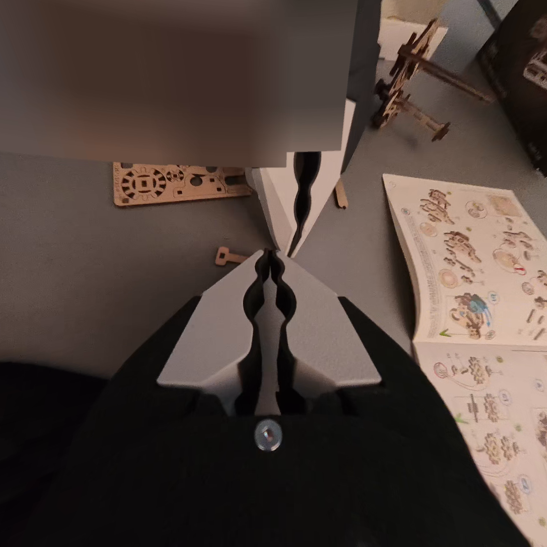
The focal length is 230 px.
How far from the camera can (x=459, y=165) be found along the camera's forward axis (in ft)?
0.787

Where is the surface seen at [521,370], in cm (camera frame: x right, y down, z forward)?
(18.1, 7.1, 17.3)

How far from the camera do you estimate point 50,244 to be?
0.153 metres

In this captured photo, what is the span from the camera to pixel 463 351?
0.173 m

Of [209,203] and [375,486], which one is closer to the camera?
[375,486]

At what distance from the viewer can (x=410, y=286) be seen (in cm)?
18.6

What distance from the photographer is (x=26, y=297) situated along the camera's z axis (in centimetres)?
14.1

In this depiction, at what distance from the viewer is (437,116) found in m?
0.261

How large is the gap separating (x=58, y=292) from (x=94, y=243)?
0.036 m

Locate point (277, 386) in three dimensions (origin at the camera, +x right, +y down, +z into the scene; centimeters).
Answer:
(0.2, 7.0, 14.7)

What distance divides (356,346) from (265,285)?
0.099 m

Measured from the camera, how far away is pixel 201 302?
0.093 metres

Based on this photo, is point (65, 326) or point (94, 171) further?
point (94, 171)

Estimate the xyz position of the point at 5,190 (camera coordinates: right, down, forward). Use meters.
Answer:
(-0.185, -0.057, 0.159)

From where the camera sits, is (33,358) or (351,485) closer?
(351,485)

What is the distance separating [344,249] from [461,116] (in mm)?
239

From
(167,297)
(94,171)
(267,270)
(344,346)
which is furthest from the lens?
(94,171)

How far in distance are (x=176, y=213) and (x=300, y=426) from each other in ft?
0.542

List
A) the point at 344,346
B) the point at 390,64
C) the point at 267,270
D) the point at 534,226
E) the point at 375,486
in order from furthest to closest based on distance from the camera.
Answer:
the point at 390,64, the point at 534,226, the point at 267,270, the point at 344,346, the point at 375,486

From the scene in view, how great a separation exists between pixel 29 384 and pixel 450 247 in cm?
28.0

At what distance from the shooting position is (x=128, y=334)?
0.470ft

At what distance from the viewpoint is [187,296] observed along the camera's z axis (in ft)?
0.512

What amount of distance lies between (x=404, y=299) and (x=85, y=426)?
0.631ft
